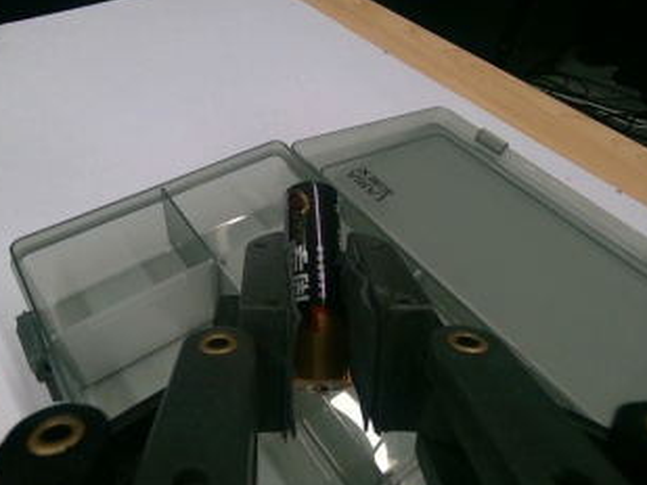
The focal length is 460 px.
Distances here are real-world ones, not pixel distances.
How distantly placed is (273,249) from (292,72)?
0.284 metres

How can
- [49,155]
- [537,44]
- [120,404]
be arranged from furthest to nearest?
1. [537,44]
2. [49,155]
3. [120,404]

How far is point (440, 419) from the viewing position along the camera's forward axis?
70 millimetres

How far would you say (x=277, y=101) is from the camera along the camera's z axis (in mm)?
321

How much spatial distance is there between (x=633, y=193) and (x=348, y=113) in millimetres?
202

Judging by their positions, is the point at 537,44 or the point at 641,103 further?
the point at 641,103

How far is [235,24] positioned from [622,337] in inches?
14.14

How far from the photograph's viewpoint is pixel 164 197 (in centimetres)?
19.4

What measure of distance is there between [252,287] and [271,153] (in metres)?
0.154

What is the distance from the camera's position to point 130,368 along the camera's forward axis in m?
0.181

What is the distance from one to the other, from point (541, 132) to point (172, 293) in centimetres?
31.9

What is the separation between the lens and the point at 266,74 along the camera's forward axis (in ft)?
1.125

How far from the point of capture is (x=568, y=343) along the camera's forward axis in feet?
0.710

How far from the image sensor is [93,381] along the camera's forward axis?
0.561 feet

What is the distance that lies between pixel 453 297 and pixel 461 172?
5.02 inches

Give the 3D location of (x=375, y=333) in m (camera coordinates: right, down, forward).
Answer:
(0.009, 0.015, 0.078)

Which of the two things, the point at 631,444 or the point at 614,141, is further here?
the point at 614,141

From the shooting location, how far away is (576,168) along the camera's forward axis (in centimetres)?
30.7

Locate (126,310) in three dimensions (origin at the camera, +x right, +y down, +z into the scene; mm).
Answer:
(-71, 25, 157)

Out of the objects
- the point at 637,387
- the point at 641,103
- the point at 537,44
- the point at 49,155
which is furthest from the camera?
the point at 641,103

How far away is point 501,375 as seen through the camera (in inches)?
2.54

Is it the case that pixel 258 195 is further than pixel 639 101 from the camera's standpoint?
No

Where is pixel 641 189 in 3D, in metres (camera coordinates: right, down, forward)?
(0.219, -0.037, 0.336)
